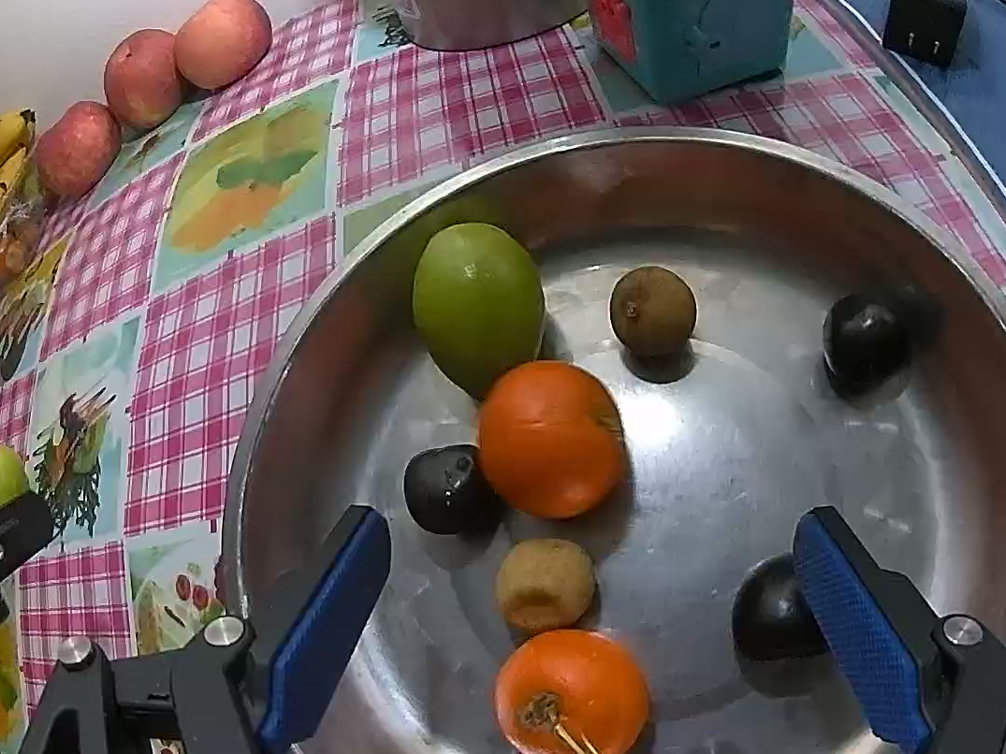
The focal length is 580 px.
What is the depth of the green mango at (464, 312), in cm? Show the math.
True size ≈ 4.0 cm
Endpoints: (425, 345), (532, 257)
Size in the image = √((532 - 425)² + (345 - 257)²) = 139 px
Distance from the camera = focal length × true size / size in the image = 580 × 4.0 / 139 = 16.7 cm
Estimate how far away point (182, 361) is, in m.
0.209
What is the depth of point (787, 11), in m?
0.194
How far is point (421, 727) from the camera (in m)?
0.135
